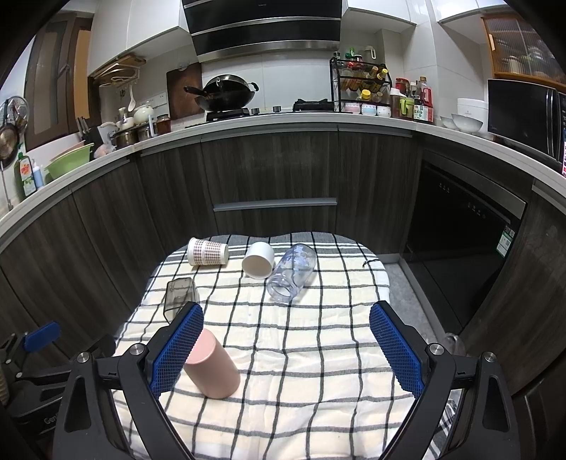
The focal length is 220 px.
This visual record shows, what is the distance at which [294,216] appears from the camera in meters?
1.033

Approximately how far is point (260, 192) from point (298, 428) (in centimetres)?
90.7

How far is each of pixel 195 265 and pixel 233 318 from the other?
0.217 m

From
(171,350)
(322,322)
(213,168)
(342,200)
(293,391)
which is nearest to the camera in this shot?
(171,350)

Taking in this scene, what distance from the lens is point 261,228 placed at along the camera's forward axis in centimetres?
107.2

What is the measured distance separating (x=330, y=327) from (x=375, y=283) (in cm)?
15.5

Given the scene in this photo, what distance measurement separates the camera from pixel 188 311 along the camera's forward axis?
0.315ft

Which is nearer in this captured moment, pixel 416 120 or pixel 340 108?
pixel 416 120

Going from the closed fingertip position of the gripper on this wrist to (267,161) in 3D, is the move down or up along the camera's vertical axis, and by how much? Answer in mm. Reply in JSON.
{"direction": "up", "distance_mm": 386}

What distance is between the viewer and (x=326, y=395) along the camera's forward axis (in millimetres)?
259

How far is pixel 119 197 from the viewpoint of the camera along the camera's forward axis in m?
0.763

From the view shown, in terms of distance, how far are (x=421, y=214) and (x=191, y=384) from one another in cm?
106.5

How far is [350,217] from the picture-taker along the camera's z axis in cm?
103.2

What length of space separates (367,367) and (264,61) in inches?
62.54

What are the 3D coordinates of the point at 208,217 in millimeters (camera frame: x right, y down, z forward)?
(-390, -127, 1041)

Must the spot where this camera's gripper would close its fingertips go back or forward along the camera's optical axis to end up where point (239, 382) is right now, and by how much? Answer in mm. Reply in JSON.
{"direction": "forward", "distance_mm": 150}

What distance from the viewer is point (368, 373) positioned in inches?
10.96

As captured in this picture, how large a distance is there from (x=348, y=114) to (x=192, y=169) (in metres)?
0.729

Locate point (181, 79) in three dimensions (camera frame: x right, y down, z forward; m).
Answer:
(-0.725, -1.128, 1.053)

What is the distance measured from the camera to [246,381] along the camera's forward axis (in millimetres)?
284

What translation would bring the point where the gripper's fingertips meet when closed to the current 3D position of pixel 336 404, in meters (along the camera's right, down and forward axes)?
(0.069, 0.192, 0.111)

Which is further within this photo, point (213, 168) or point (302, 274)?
point (213, 168)

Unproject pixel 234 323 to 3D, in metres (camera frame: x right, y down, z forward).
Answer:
(-0.099, 0.153, 0.387)

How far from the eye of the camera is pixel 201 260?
508mm

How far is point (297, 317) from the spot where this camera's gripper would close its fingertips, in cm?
28.5

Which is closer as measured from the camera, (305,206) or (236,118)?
(236,118)

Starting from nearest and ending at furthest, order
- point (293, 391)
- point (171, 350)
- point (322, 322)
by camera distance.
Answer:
1. point (171, 350)
2. point (293, 391)
3. point (322, 322)
